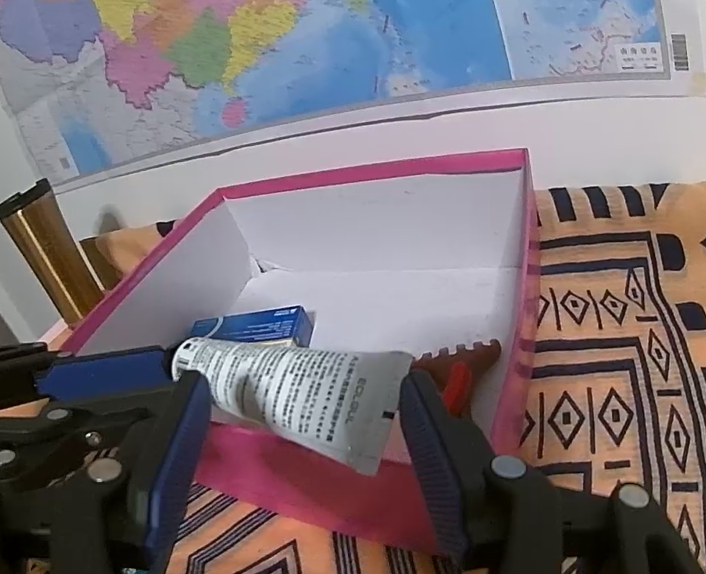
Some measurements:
Pick the nearer of the spot at (257,284) and the spot at (618,202).
(a) the spot at (257,284) (b) the spot at (618,202)

b

Pick the nearer of the spot at (3,51) and the spot at (462,89).
(a) the spot at (462,89) (b) the spot at (3,51)

a

Pick the nearer of the spot at (234,294) and the spot at (608,282).
(a) the spot at (234,294) (b) the spot at (608,282)

b

Distance of the spot at (278,197) from the lens?
(a) 8.5 inches (b) 15.7 inches

b

